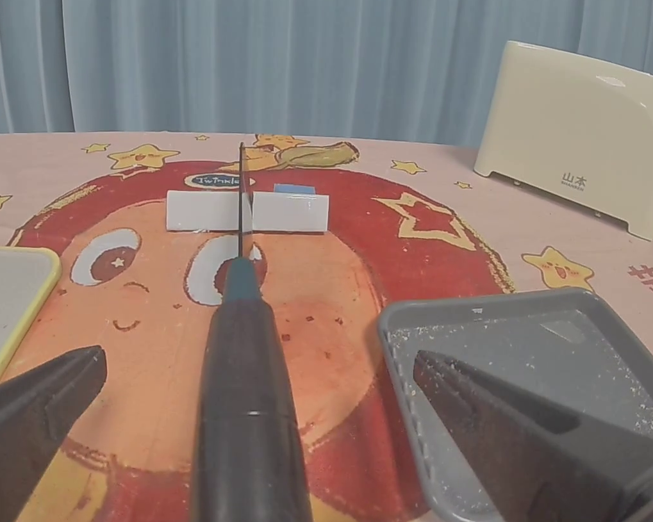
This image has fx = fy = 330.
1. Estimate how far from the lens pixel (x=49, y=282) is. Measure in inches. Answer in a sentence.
As far as I can tell, pixel (x=49, y=282) is 5.9 inches from the camera.
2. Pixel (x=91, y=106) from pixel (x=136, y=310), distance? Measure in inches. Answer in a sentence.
Between pixel (x=91, y=106) and pixel (x=136, y=310), the distance is 35.7 inches.
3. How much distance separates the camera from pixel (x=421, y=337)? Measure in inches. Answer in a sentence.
From the viewpoint of this photo, pixel (x=421, y=337) is 6.5 inches away.
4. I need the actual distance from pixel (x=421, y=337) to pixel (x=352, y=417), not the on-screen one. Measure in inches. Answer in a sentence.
The vector from pixel (x=421, y=337) to pixel (x=352, y=417) has a length of 2.1 inches.
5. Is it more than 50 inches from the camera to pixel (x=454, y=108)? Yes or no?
No.
